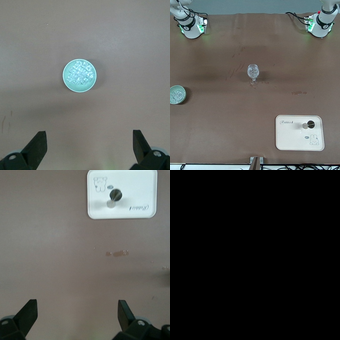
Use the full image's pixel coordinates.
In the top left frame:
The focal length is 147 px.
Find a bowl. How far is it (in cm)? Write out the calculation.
Location: (68, 83)
Opposite edges: (62, 75), (96, 75)
Apparent size = 96 − 62 = 34 px
Physical size ≈ 13.8 cm
Distance = focal length × physical size ÷ apparent size = 147 × 13.8 ÷ 34 = 59.7 cm
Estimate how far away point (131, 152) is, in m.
0.706
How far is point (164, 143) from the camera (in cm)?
70.7
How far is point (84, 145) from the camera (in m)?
0.688
